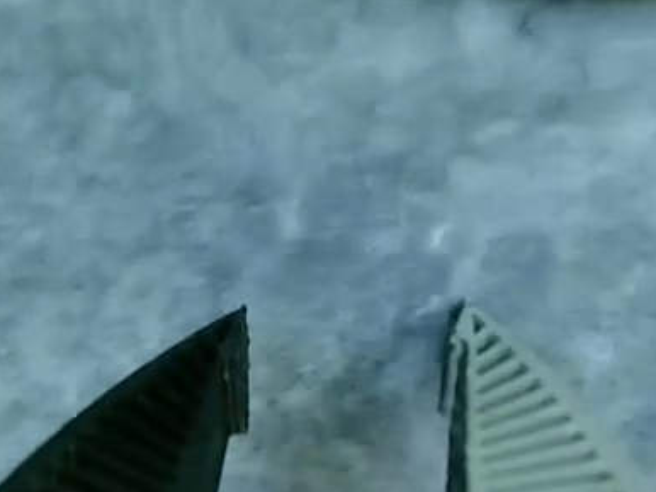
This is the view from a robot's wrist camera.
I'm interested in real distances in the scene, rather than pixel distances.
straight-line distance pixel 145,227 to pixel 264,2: 4 centimeters
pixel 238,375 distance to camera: 12 centimeters
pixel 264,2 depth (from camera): 10 centimeters
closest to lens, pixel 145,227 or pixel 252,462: Pixel 145,227
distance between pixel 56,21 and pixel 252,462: 8 centimeters
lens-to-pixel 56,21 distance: 10 centimeters
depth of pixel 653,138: 10 centimeters
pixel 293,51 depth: 10 centimeters
